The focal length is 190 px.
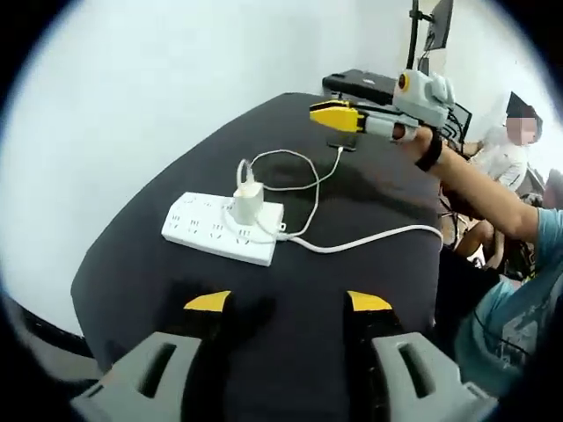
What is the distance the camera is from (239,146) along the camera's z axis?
1.561 feet

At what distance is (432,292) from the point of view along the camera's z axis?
212 mm

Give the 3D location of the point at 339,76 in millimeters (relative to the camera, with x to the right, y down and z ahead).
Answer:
(423, -1052, 1129)

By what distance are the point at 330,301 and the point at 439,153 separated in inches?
10.33

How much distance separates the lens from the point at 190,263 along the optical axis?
27.0cm

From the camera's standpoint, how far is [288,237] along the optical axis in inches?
11.37

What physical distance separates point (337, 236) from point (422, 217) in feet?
0.66

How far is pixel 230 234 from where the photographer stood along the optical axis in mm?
267

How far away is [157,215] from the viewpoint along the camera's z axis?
0.34 metres

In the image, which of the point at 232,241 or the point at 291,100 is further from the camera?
the point at 291,100

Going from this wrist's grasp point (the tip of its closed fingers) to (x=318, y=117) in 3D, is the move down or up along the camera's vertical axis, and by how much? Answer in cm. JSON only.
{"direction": "up", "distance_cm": 16.0}

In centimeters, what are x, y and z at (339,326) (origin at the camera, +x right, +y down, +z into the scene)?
(7.3, 15.2, 20.5)

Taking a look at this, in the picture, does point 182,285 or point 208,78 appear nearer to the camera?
point 182,285

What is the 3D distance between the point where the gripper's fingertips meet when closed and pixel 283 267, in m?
0.14

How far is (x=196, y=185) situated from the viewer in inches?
15.15

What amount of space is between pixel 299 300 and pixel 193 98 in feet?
1.85

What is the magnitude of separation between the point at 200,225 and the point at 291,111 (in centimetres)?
55.4

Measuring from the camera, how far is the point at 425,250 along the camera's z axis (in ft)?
0.86

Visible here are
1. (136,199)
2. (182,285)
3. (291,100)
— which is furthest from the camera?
(291,100)

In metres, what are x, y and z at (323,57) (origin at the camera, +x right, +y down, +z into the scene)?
(0.264, -1.058, 0.932)

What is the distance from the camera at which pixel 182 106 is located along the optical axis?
1.321ft

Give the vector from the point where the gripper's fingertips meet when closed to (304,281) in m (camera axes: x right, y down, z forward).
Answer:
(0.031, 0.049, 0.125)

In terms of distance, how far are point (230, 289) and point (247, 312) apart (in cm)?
4.2

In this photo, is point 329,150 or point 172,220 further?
point 329,150

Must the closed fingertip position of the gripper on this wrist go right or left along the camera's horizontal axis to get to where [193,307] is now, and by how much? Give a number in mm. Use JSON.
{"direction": "left", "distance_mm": 47}

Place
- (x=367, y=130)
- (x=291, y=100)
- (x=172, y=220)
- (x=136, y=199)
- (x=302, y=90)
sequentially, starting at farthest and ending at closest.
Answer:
(x=302, y=90) → (x=291, y=100) → (x=136, y=199) → (x=172, y=220) → (x=367, y=130)

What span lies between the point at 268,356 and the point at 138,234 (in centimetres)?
34.4
